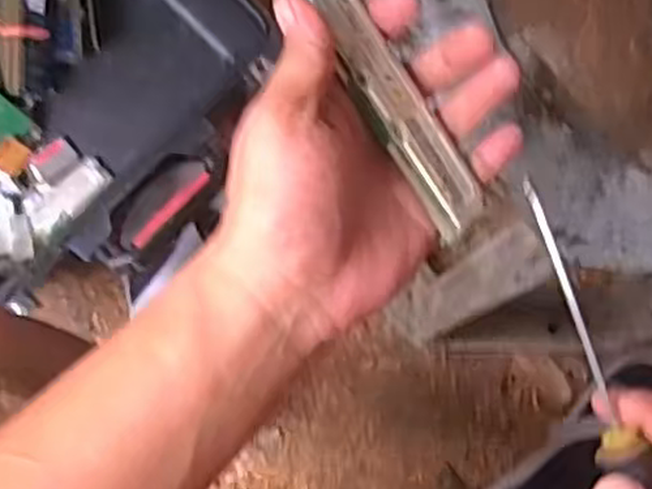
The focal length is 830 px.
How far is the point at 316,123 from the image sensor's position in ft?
0.960

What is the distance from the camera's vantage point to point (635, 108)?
0.855 meters

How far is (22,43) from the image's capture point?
0.739 meters

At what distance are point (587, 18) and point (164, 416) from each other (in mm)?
728

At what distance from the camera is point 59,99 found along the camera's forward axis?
30.61 inches

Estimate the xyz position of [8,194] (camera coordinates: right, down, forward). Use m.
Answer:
(-0.279, -0.044, 0.747)

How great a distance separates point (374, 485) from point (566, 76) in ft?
1.510

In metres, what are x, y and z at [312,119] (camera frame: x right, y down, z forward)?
(-0.004, -0.044, 0.293)

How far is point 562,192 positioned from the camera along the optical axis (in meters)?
0.465

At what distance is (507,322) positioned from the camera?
2.661 ft

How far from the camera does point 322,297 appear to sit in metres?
0.301

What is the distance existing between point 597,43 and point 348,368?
1.409 feet

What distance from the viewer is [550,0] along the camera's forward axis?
2.801 ft

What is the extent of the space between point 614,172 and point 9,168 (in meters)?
0.527

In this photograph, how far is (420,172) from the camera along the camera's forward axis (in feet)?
1.090

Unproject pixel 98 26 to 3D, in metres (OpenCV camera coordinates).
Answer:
(-0.210, -0.203, 0.781)
